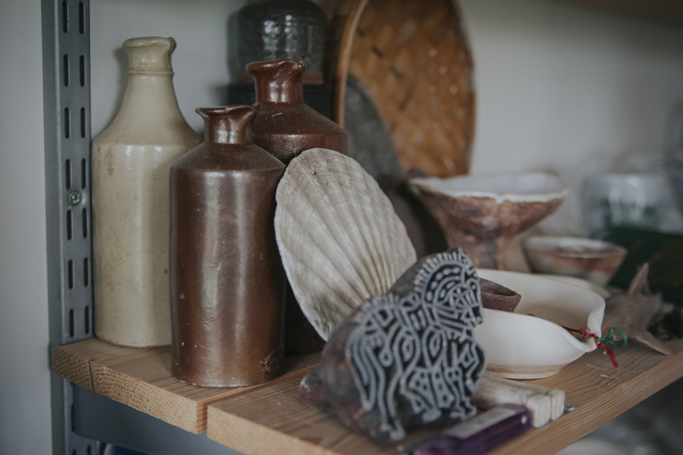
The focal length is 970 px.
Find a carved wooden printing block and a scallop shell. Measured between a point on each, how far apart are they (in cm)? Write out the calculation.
Carved wooden printing block: pixel (406, 353), depth ≈ 52.1 cm
Scallop shell: pixel (337, 236), depth ≈ 61.5 cm
Offset across the image ≈ 7.2 cm
Depth offset = 61.5 - 52.1 = 9.4 cm
Straight-line distance = sqrt(offset across the image^2 + depth offset^2) = sqrt(7.2^2 + 9.4^2) = 11.8 cm
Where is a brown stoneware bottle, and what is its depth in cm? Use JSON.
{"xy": [287, 144], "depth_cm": 63.4}
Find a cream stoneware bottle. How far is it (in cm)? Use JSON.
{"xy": [136, 201], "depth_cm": 64.4}
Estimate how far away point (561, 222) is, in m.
1.071
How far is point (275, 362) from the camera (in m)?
0.610
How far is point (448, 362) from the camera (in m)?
0.541
